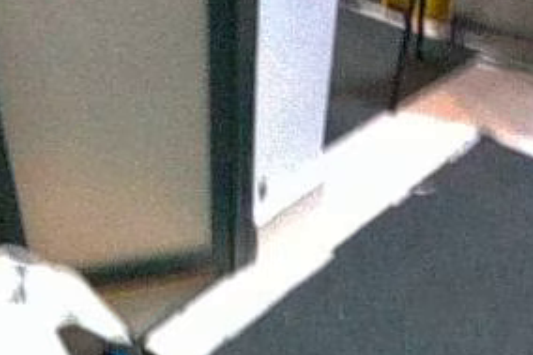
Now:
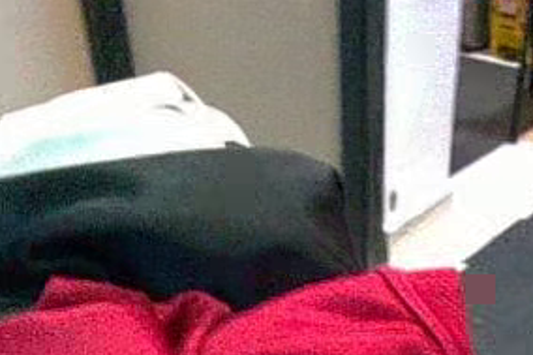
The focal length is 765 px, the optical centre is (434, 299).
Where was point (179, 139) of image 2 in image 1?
[15, 342]
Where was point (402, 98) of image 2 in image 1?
[274, 96]
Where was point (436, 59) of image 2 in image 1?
[308, 57]
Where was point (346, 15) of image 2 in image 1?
[217, 20]
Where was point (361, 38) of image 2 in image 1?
[232, 42]
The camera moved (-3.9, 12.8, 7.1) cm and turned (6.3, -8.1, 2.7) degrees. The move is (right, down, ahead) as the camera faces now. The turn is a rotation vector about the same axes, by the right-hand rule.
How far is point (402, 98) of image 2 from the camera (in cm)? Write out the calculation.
Same point in image 1: (274, 96)
Lens distortion: small
Corrected for the turn = (274, 96) rotated by (-6.3, 8.1, -2.7) degrees = (380, 192)
Disparity in y = 192 - 98 = 94 px
Pixels from centre = 192 - 299 = -107 px
Depth = (focal length × move down - pixels from centre × move ahead) / disparity = (765 × 12.8 - (-107) × 7.1) / 94 = (9792 - (-759.7)) / 94 = 10551.7 / 94 = 112.3 cm
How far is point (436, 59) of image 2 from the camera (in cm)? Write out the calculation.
Same point in image 1: (308, 57)
Lens distortion: small
Corrected for the turn = (308, 57) rotated by (-6.3, 8.1, -2.7) degrees = (410, 153)
Disparity in y = 153 - 59 = 94 px
Pixels from centre = 153 - 299 = -146 px
Depth = (focal length × move down - pixels from centre × move ahead) / disparity = (765 × 12.8 - (-146) × 7.1) / 94 = (9792 - (-1036.6)) / 94 = 10828.6 / 94 = 115.2 cm
